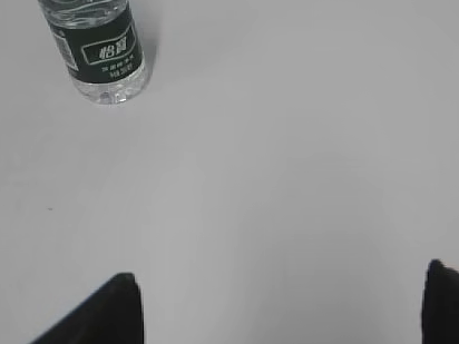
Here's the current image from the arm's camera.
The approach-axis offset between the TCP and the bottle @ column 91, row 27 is 297 mm.
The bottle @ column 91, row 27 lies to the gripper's left.
